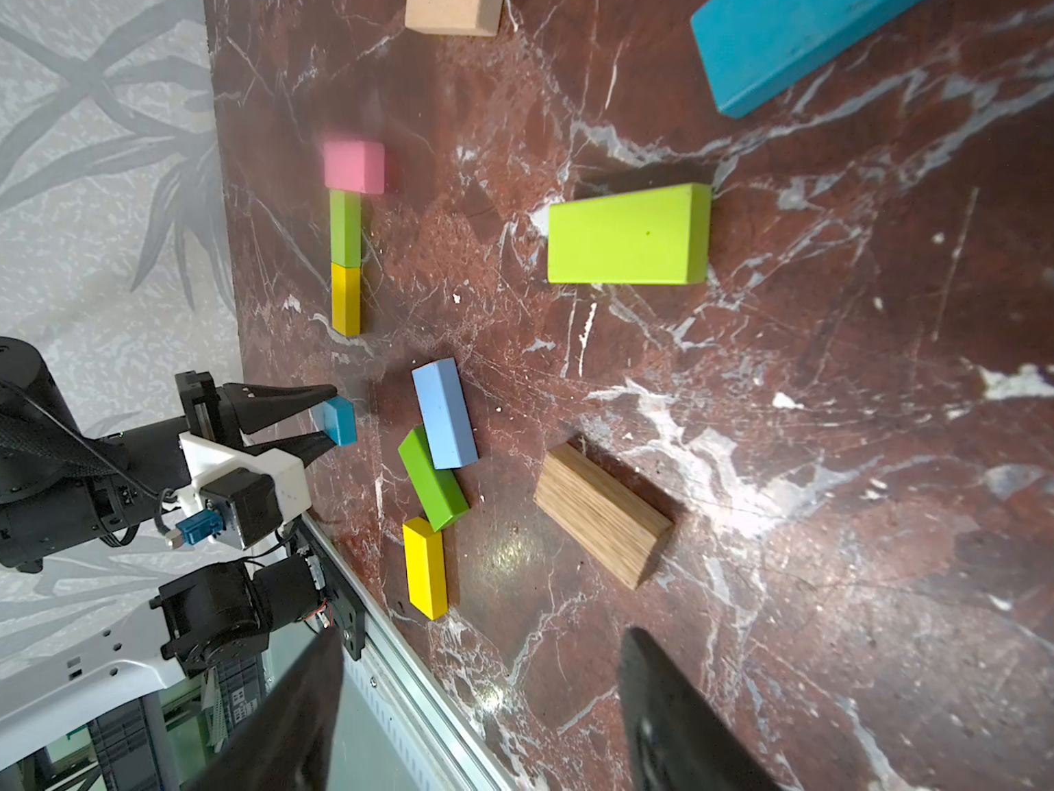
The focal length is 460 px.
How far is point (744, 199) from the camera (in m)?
0.15
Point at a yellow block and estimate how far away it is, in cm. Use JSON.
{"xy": [422, 541], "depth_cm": 32.1}
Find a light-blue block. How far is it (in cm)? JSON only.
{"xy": [783, 18], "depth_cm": 12.4}
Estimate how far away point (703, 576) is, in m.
0.18
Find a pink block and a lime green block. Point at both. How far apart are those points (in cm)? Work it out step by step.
Pink block: at (354, 158), depth ≈ 30.4 cm
Lime green block: at (633, 238), depth ≈ 16.6 cm
Offset across the image ≈ 16.3 cm
Depth offset = 30.4 − 16.6 = 13.8 cm
Distance = √(offset across the image² + depth offset²) = √(16.3² + 13.8²) = 21.4 cm
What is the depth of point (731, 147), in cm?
15.1
